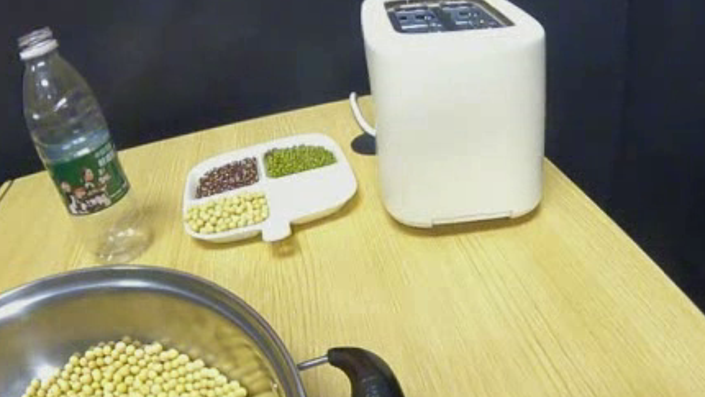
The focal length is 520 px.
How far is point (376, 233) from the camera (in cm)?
41.5
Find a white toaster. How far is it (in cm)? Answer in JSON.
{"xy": [454, 50], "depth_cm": 31.7}
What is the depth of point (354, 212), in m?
0.447
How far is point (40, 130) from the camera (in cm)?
35.8
